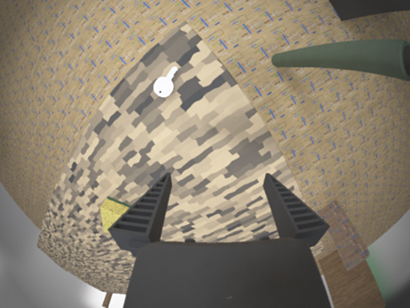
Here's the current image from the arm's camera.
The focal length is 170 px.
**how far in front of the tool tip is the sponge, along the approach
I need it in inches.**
3.0 in.

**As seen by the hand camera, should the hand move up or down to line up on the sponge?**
Down.

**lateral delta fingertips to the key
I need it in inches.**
2.5 in to the left.

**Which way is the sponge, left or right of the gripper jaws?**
Left.

